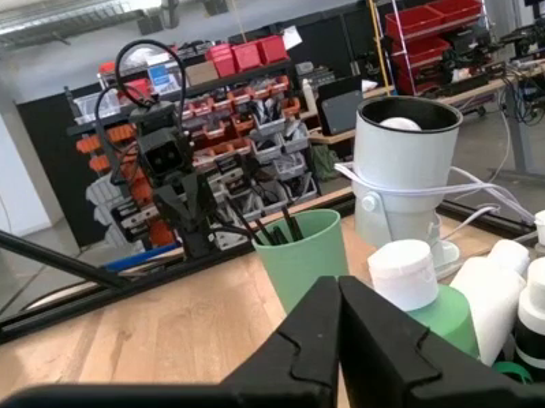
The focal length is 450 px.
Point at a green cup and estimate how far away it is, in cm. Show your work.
Position in the image: (309, 258)
Edges: (268, 274), (342, 239)
Size in the image = √((342 - 268)² + (274 - 239)²) = 82 px
True size ≈ 7.5 cm
Depth = focal length · true size / size in the image = 450 · 7.5 / 82 = 41.2 cm
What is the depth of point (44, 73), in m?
4.588
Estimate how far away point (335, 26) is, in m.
4.788
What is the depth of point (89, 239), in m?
3.734
